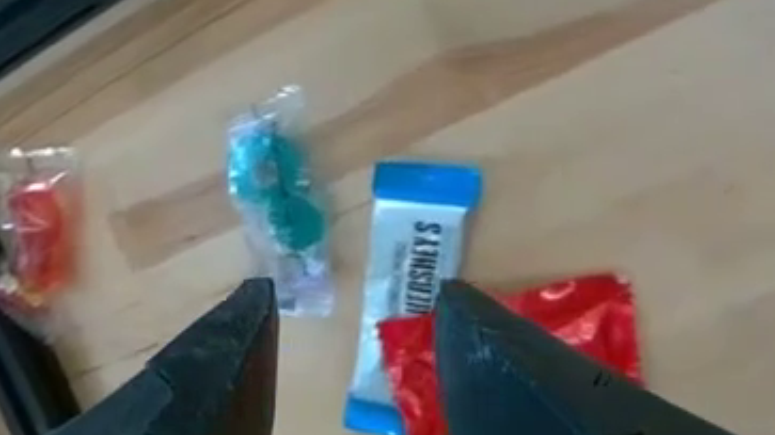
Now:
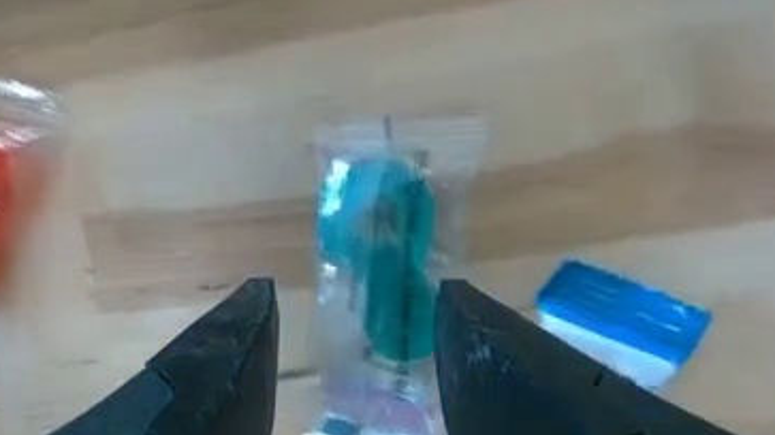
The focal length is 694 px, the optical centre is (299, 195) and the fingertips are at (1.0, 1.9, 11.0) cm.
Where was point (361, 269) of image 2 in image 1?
[262, 205]
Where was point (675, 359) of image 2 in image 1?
[468, 205]
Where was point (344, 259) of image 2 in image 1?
[248, 199]
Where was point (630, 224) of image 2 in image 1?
[422, 129]
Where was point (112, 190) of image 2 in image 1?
[118, 195]
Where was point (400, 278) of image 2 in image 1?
[281, 201]
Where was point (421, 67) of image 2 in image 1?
[266, 67]
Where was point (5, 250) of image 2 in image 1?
[69, 248]
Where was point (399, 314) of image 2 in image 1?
[285, 221]
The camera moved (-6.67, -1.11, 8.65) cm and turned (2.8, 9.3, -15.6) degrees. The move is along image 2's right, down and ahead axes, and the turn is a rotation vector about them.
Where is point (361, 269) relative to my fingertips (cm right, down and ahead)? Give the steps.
In image 1: (262, 205)
Lens distortion: small
Corrected for the turn = (262, 205) rotated by (-2.8, -9.3, 15.6) degrees = (142, 213)
Disparity in x = 142 - 361 = -219 px
Pixels from centre = 142 - 299 = -157 px
Depth = (focal length × move right - pixels from centre × move ahead) / disparity = (694 × (-6.67) - (-157) × 8.65) / (-219) = (-4628.98 - (-1358.05)) / (-219) = -3270.93 / (-219) = 14.9 cm
Right of the camera = (x - centre x) × depth / focal length = (361 - 299) × 14.9 / 694 = 1.3 cm
Down from the camera = (y - centre y) × depth / focal length = (269 - 195) × 14.9 / 694 = 1.6 cm
From the fingertips = (right, down, depth) - fingertips = (1.3, 1.6, 14.9) - (1.0, 1.9, 11.0) = (0.3, -0.3, 3.9) cm
Would closing now pinch that exact spot? no
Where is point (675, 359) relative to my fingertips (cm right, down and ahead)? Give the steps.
In image 1: (468, 205)
Lens distortion: small
Corrected for the turn = (468, 205) rotated by (-2.8, -9.3, 15.6) degrees = (341, 267)
Disparity in x = 341 - 675 = -334 px
Pixels from centre = 341 - 299 = 42 px
Depth = (focal length × move right - pixels from centre × move ahead) / disparity = (694 × (-6.67) - 42 × 8.65) / (-334) = (-4628.98 - 363.3) / (-334) = -4992.28 / (-334) = 14.9 cm
Right of the camera = (x - centre x) × depth / focal length = (675 - 299) × 14.9 / 694 = 8.1 cm
Down from the camera = (y - centre y) × depth / focal length = (359 - 195) × 14.9 / 694 = 3.5 cm
From the fingertips = (right, down, depth) - fingertips = (8.1, 3.5, 14.9) - (1.0, 1.9, 11.0) = (7.1, 1.6, 3.9) cm
Would closing now pinch that exact spot? no
